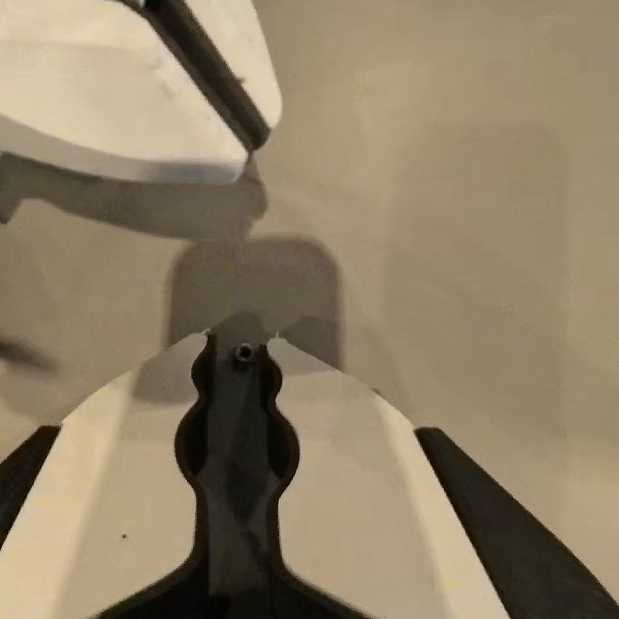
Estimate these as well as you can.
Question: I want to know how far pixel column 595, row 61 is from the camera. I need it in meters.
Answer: approx. 0.203 m

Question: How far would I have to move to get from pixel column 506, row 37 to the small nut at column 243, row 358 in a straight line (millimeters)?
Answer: approx. 142 mm

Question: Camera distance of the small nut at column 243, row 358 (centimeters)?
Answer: approx. 14.3 cm

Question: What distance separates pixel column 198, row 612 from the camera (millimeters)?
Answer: approx. 69 mm

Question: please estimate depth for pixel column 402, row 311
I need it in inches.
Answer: approx. 6.2 in

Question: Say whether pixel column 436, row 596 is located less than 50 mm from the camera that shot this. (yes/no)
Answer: no

